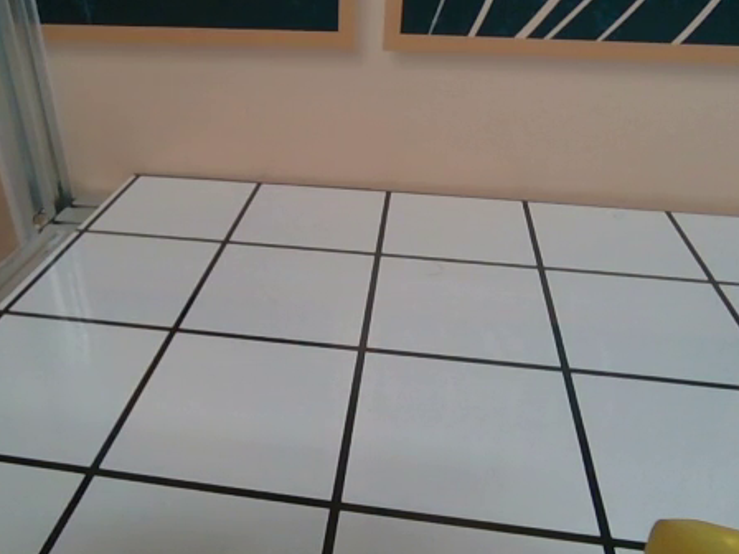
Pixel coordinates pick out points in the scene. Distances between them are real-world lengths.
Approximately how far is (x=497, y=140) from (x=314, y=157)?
5.28 inches

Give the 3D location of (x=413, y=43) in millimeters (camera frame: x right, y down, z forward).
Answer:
(28, -157, 454)

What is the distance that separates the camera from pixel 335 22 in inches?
17.73

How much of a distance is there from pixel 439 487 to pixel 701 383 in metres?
0.15

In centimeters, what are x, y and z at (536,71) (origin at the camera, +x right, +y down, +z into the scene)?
(11.1, -13.7, 45.7)

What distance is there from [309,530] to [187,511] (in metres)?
0.05

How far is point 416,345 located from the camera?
33.7 cm

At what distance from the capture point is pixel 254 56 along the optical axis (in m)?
0.47

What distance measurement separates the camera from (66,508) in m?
0.23

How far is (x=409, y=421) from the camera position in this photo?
28.8 cm

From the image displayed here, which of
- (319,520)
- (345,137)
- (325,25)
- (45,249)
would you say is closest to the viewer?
(319,520)

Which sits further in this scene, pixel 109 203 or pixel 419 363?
pixel 109 203

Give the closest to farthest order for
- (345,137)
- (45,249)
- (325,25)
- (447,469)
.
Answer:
(447,469)
(45,249)
(325,25)
(345,137)

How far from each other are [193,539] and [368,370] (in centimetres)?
12.1

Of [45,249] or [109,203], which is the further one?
[109,203]

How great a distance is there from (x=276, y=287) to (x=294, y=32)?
0.19 metres

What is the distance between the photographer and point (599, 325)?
1.181 feet

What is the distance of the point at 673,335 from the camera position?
0.36 metres

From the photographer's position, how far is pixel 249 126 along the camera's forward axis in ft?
1.61

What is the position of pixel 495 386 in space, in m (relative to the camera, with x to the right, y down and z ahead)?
(0.059, 0.052, 0.311)

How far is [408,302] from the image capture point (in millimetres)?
371

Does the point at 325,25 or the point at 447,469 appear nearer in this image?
the point at 447,469

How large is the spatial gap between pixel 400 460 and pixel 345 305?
0.387ft
